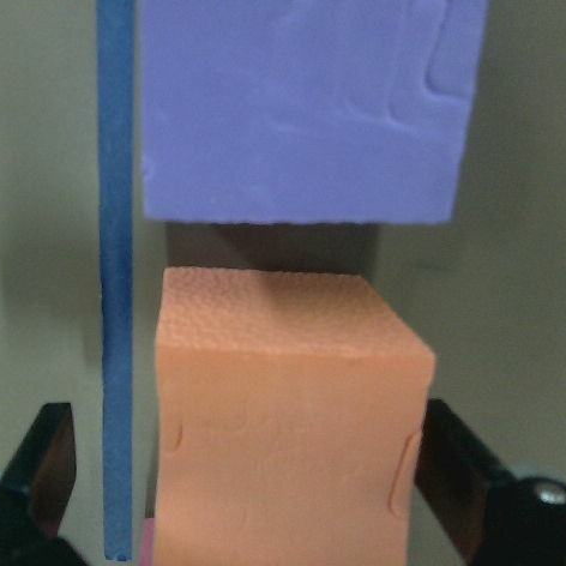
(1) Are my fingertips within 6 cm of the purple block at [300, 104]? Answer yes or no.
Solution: No.
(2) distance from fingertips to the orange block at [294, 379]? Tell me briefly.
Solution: Straight-line range from the fingertips to the orange block at [294, 379]: 4.5 cm.
